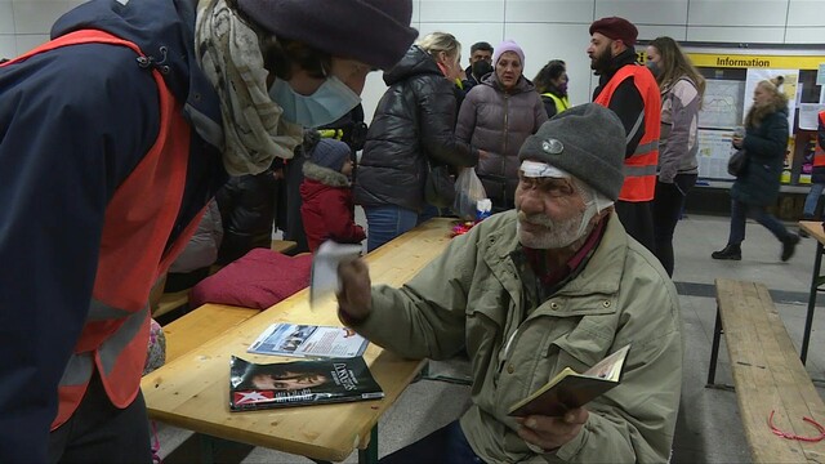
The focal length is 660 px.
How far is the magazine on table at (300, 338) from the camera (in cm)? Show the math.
Endpoints: (255, 339), (367, 346)
True span ≈ 33.6 cm
Apparent span = √((367 - 255)² + (346 - 339)²) = 112 px
Distance = focal length × true span / apparent span = 660 × 33.6 / 112 = 198.0 cm
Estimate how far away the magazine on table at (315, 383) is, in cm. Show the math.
Endpoints: (229, 384), (380, 386)
True span ≈ 38.4 cm
Apparent span = √((380 - 229)² + (386 - 384)²) = 151 px
Distance = focal length × true span / apparent span = 660 × 38.4 / 151 = 167.8 cm
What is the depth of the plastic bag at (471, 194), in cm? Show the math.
Endpoints: (472, 167), (468, 220)
True span ≈ 31.6 cm
Apparent span = √((472 - 468)² + (220 - 167)²) = 53 px
Distance = focal length × true span / apparent span = 660 × 31.6 / 53 = 393.5 cm
